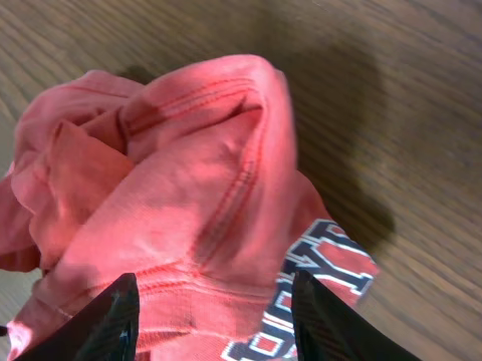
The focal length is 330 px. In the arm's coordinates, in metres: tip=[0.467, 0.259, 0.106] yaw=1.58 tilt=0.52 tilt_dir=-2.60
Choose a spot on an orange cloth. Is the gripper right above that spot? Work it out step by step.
Orange cloth: pixel (154, 190)
Going straight down, the gripper lands at: (227, 281)
Gap right in the image ≈ -0.028 m
Gap up in the image ≈ 0.031 m
Image right, in the arm's axes = (cos(yaw), sin(yaw)) = (cos(1.58), sin(1.58)) = (-0.009, 1.000)
Image up, in the arm's axes = (-sin(yaw), cos(yaw)) = (-1.000, -0.009)
Move = gap right × image right + gap up × image up = -0.028 × (-0.009, 1.000) + 0.031 × (-1.000, -0.009) = (-0.031, -0.028) m
Goal = tip + move = (0.467, 0.259) + (-0.031, -0.028) = (0.436, 0.231) m
Length of the move = √((-0.031)² + (-0.028)²) = 0.042 m
Lined up (within 0.02 m)? 0.042 ≥ 0.02, so no
